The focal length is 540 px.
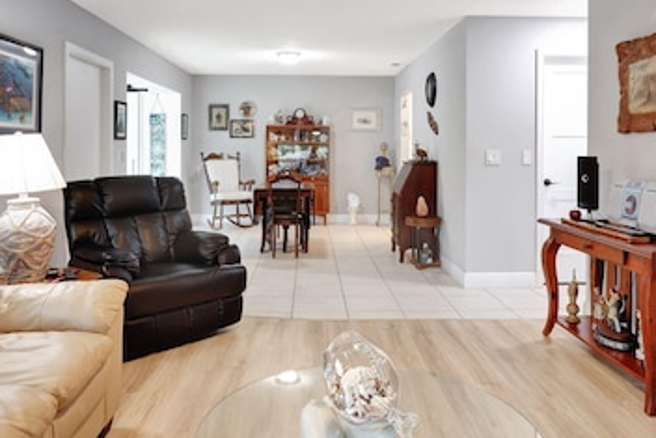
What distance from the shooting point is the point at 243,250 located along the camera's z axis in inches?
251

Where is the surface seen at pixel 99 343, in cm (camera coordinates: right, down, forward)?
(-90, 48, 220)

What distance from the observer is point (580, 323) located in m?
3.49

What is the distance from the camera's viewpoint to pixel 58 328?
2306 millimetres

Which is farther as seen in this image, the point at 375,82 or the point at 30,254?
the point at 375,82

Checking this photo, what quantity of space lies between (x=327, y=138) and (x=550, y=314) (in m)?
5.44

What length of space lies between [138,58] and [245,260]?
97.0 inches

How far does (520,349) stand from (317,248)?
3.38 metres

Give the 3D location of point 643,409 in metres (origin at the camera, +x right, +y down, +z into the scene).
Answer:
(1.49, 0.88, 2.71)

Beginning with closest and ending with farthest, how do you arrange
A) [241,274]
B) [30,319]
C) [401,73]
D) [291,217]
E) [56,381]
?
[56,381] < [30,319] < [241,274] < [291,217] < [401,73]

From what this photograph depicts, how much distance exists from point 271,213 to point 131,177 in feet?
7.09

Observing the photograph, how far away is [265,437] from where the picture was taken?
1.72 metres

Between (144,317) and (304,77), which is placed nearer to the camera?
(144,317)

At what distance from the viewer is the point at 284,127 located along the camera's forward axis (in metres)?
8.36

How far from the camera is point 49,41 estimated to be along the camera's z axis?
12.2 ft

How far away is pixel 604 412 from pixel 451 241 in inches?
104

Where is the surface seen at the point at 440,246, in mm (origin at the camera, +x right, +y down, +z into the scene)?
(1154, 257, 5642)

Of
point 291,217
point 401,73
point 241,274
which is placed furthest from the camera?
point 401,73

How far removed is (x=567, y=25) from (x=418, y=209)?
2220 mm

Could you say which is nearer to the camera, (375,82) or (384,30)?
(384,30)

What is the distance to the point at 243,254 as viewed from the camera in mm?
6150

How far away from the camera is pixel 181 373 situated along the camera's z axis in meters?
3.07

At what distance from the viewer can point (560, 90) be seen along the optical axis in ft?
15.2
